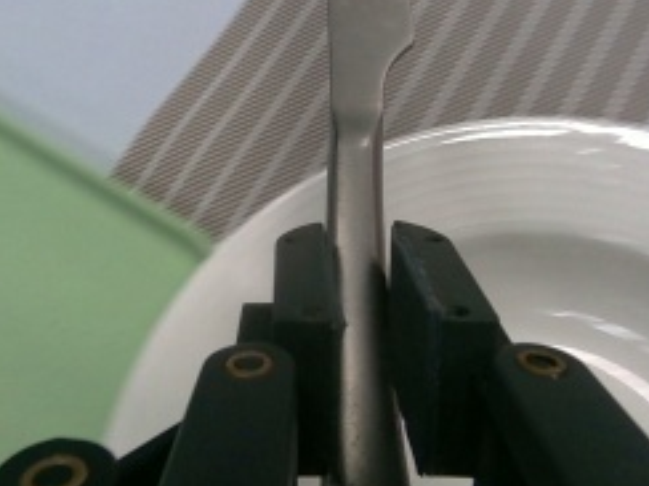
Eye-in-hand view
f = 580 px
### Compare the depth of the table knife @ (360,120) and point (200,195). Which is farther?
point (200,195)

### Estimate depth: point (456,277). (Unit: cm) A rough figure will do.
9

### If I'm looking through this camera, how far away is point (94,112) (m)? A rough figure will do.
0.22

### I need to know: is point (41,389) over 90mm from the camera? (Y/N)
Y

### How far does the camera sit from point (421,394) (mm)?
80

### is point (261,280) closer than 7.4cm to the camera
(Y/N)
N

